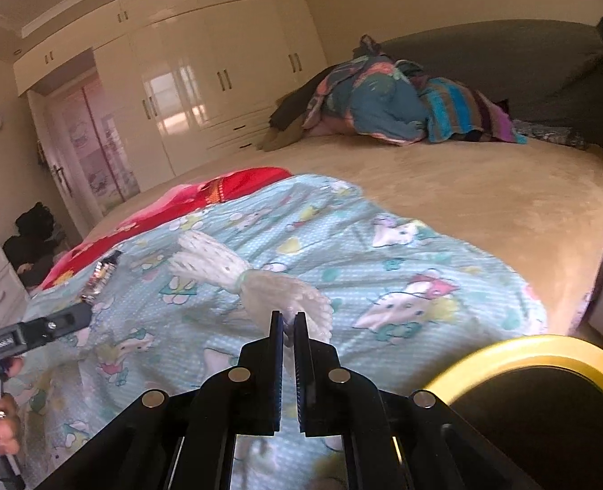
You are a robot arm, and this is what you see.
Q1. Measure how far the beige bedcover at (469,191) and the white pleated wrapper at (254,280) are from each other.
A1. 534 mm.

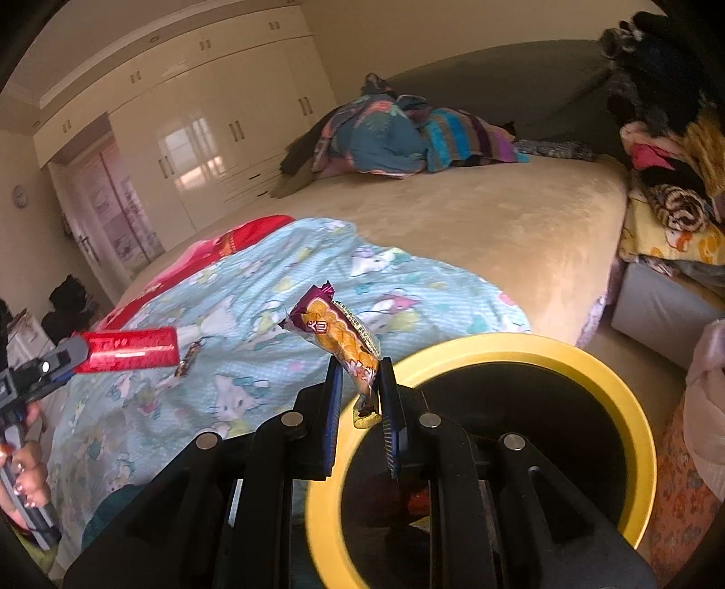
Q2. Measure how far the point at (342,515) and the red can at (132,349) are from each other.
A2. 194 mm.

